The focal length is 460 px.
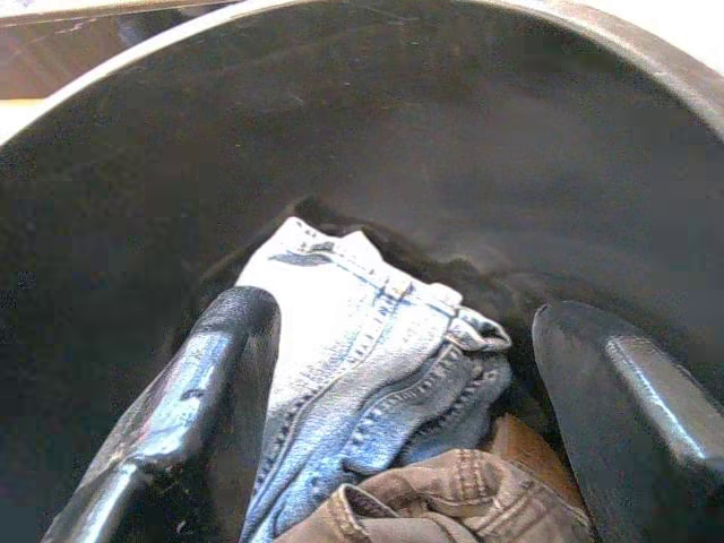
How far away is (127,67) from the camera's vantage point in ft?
0.690

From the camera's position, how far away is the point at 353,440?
0.832 feet

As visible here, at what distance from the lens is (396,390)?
0.280 m

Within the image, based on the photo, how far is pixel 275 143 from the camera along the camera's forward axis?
263mm

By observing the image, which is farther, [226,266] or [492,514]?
[226,266]

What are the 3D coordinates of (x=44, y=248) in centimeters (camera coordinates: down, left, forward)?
(-1.1, 16.4, 23.7)

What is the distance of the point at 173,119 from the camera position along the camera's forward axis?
235mm

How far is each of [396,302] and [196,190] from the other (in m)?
0.146

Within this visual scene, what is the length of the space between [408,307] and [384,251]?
43mm

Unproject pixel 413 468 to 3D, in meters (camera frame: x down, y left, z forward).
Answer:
(0.096, -0.022, 0.226)

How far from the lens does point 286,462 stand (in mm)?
259

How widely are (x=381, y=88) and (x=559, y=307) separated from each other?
154 millimetres

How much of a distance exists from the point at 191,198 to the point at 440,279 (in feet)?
0.564

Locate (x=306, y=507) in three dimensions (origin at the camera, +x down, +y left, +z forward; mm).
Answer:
(120, 31, 236)

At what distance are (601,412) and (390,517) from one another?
0.594 feet

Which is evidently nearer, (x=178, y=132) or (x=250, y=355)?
(x=250, y=355)

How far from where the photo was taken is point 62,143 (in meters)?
0.219

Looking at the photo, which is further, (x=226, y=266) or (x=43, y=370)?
(x=226, y=266)

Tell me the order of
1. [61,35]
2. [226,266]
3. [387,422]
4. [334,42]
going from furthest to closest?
[61,35], [226,266], [387,422], [334,42]

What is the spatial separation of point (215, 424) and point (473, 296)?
10.96 inches

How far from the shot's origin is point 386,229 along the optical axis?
0.322 metres

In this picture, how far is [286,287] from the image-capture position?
0.315 metres

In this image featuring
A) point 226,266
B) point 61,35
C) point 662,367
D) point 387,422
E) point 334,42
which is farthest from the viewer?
point 61,35
